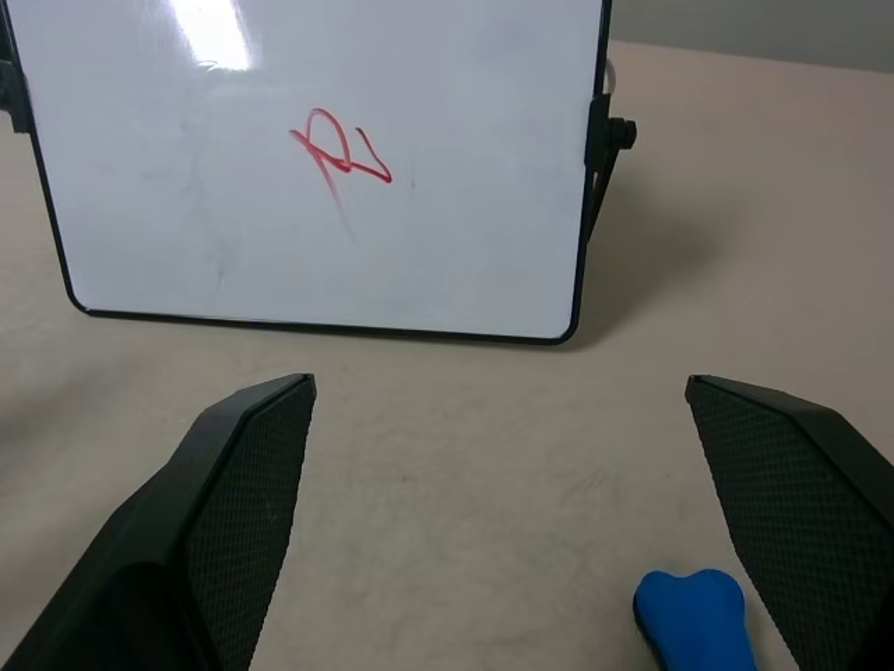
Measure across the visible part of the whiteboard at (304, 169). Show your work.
Real size ≈ 27.9 cm
Opposite edges: (44, 169), (584, 169)
Size in pixels = 584 − 44 = 540 px
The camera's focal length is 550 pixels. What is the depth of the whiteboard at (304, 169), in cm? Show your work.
Depth = focal length × real size / size in pixels = 550 × 27.9 / 540 = 28.4 cm
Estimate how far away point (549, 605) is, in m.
0.201
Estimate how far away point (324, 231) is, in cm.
28.2
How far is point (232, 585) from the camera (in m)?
0.065
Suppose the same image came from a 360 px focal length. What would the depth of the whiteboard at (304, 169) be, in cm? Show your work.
Depth = focal length × real size / size in pixels = 360 × 27.9 / 540 = 18.6 cm
